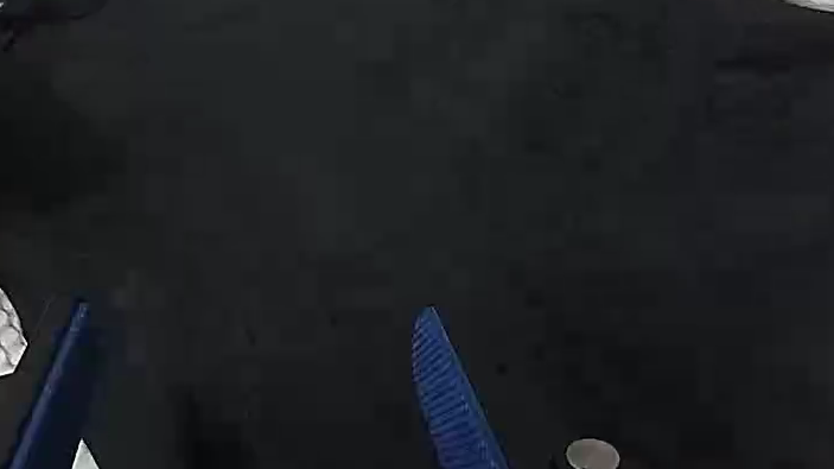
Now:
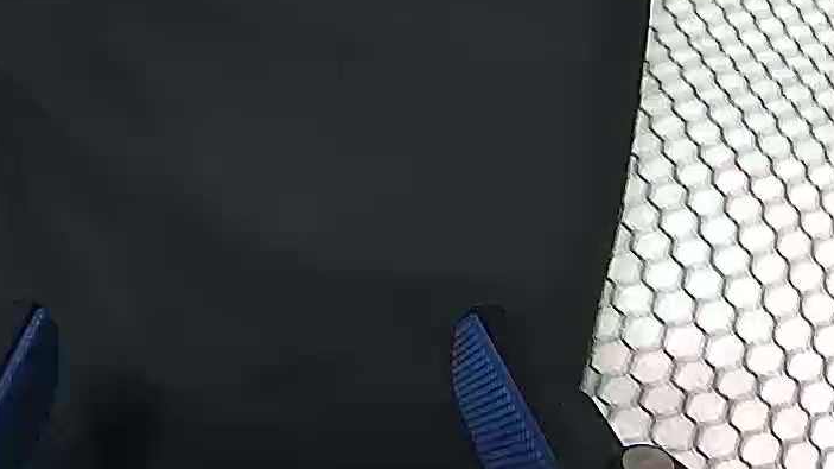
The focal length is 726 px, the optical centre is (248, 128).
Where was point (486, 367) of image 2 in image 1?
on the gripper
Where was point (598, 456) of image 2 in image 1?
on the gripper
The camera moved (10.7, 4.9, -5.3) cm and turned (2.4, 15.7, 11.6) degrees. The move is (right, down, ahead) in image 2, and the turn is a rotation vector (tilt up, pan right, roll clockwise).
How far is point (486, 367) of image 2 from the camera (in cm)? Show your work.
Match in image 1: it moves with the camera, so can't triangulate
Depth ≈ 9.4 cm
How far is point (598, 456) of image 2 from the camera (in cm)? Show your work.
Match in image 1: it moves with the camera, so can't triangulate
Depth ≈ 7.2 cm
